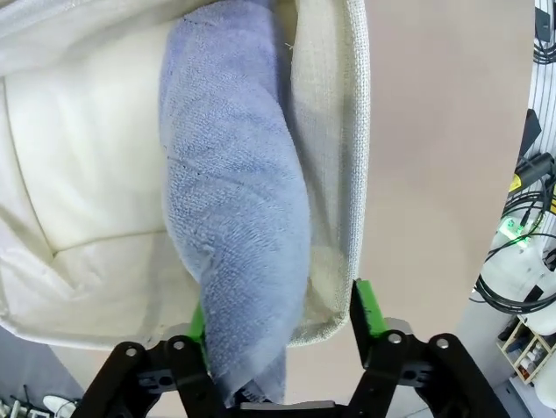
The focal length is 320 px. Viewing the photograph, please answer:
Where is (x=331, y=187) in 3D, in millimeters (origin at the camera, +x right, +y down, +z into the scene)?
(28, -11, 164)

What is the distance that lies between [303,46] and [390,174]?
199 millimetres

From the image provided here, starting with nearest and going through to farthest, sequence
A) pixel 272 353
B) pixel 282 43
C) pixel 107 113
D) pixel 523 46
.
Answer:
1. pixel 272 353
2. pixel 282 43
3. pixel 107 113
4. pixel 523 46

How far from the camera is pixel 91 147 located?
23.7 cm

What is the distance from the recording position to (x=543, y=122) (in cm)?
47.9

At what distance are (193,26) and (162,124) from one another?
69 millimetres

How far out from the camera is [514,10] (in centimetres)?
23.3

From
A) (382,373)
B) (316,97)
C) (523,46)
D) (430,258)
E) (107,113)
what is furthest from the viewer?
(430,258)

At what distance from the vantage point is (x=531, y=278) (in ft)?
1.489

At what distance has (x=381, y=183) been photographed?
0.311 m

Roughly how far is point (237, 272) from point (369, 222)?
0.240 m

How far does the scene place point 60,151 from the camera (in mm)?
232

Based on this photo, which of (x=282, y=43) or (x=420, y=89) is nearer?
(x=282, y=43)

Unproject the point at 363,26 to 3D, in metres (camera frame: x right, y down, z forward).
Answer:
(0.035, -0.075, 0.113)

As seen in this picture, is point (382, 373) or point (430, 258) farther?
point (430, 258)

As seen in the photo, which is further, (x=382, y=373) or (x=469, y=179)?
(x=469, y=179)

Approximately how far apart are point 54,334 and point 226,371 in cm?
19.0

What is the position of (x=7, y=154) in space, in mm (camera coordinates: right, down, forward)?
(-247, -50, 211)

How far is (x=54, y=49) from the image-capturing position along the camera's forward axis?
13.6 cm

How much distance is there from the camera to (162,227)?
0.933ft

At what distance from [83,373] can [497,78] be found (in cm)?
244.1

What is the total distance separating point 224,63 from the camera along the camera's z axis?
166 mm

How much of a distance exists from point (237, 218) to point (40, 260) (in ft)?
0.758
